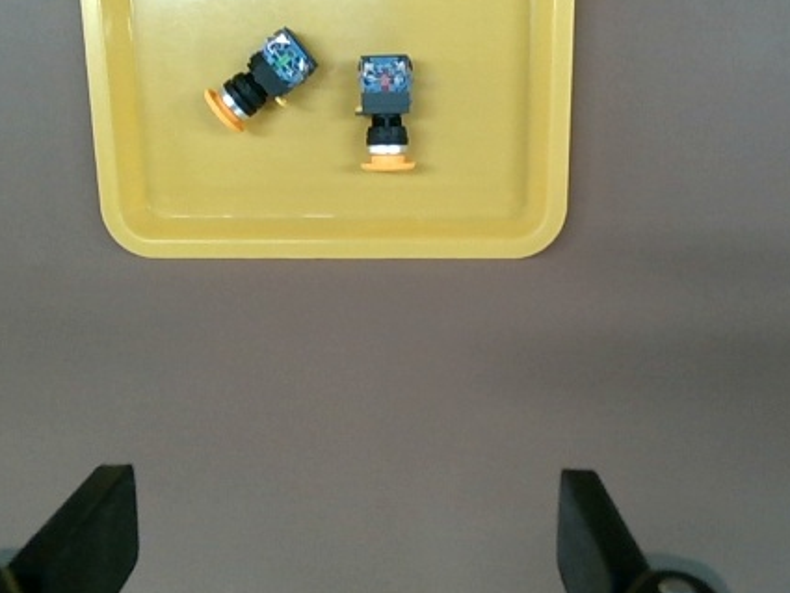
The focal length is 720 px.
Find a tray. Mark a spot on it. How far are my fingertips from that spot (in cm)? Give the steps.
Where the fingertips would meet: pixel (355, 486), depth ~ 16.4 cm
Tray: pixel (157, 214), depth ~ 54.5 cm
Ahead = object depth - fingertip depth = 54.5 - 16.4 = 38.1 cm
Right of the fingertips ~ -17.5 cm
Down from the fingertips ~ -6.7 cm
Total distance = sqrt(ahead**2 + right**2 + down**2) = sqrt(38.1**2 + (-17.5)**2 + (-6.7)**2) = 42.5 cm
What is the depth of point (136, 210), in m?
0.54
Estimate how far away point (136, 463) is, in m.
0.59
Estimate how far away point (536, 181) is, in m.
0.52
